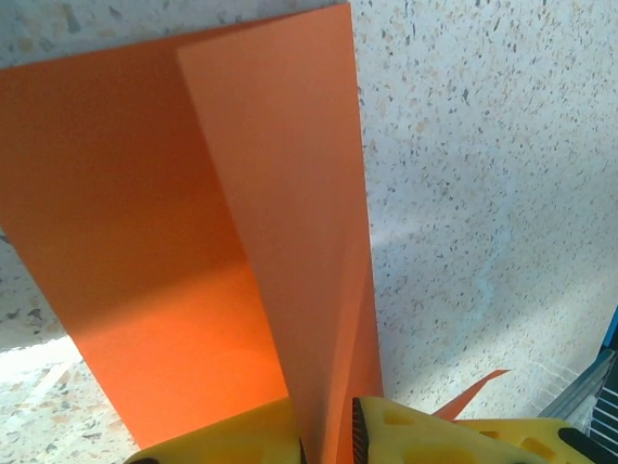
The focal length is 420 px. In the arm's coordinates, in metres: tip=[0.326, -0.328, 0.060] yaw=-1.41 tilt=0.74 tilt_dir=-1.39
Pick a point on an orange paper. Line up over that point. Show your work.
Orange paper: at (205, 309)
Going straight down, the gripper lands at: (236, 330)
Offset right in the image ≈ -0.007 m
Offset up in the image ≈ 0.010 m
Image right, in the arm's axes = (cos(yaw), sin(yaw)) = (cos(-1.41), sin(-1.41)) = (0.160, -0.987)
Image up, in the arm's axes = (-sin(yaw), cos(yaw)) = (0.987, 0.160)
Move = offset right × image right + offset up × image up = -0.007 × (0.160, -0.987) + 0.010 × (0.987, 0.160) = (0.009, 0.009) m
Target = tip + move = (0.326, -0.328) + (0.009, 0.009) = (0.335, -0.319) m
Distance to move = √(0.009² + 0.009²) = 0.013 m
Already lined up (within 0.02 m)? 0.013 < 0.02, so yes
